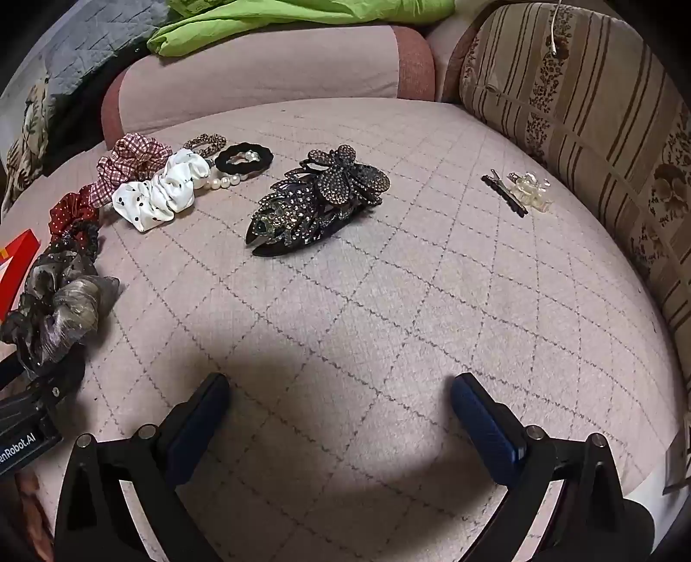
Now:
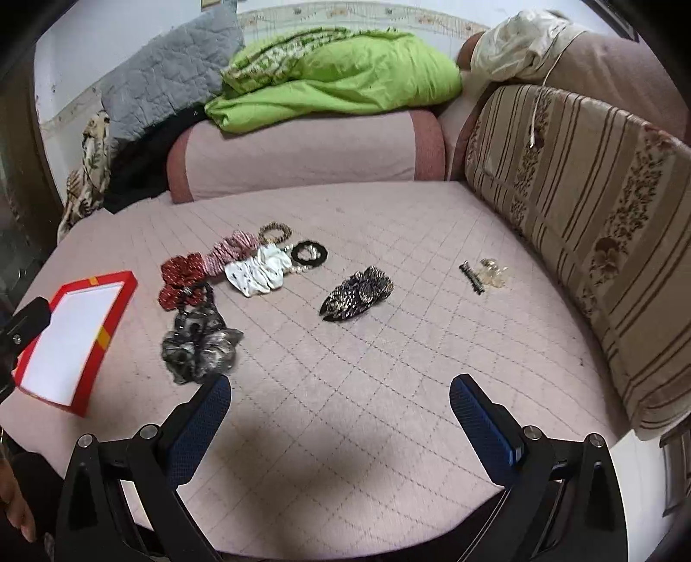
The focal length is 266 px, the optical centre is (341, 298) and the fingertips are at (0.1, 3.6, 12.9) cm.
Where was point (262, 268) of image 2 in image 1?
[161, 183]
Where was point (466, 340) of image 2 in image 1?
[528, 287]
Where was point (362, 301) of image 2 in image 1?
[326, 204]
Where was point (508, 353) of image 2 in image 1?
[589, 313]
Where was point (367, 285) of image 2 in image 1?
[335, 174]
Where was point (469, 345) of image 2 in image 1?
[535, 297]
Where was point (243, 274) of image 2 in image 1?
[137, 197]
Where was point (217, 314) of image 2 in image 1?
[83, 258]
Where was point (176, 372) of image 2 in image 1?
[19, 353]
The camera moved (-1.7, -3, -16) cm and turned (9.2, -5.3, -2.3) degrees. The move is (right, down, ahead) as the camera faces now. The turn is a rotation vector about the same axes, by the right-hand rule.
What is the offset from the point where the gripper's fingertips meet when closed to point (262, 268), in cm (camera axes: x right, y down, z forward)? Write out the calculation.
Match in image 1: (161, 183)
Lens distortion: too large to triangulate
Estimated depth ≈ 34.7 cm
Right of the camera ≈ -10.7 cm
Down from the camera ≈ -4.0 cm
Offset = (right, down, depth) - fingertips = (-10.7, -4.0, 34.7) - (0.1, 3.6, 12.9) = (-10.8, -7.6, 21.8) cm
Between the fingers? no
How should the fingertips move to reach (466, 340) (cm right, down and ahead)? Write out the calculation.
Match in image 1: (528, 287)
Lens distortion: too large to triangulate
Estimated depth ≈ 28.5 cm
Right of the camera ≈ 14.6 cm
Down from the camera ≈ 4.9 cm
Offset = (right, down, depth) - fingertips = (14.6, 4.9, 28.5) - (0.1, 3.6, 12.9) = (14.5, 1.3, 15.6) cm
Between the fingers? no
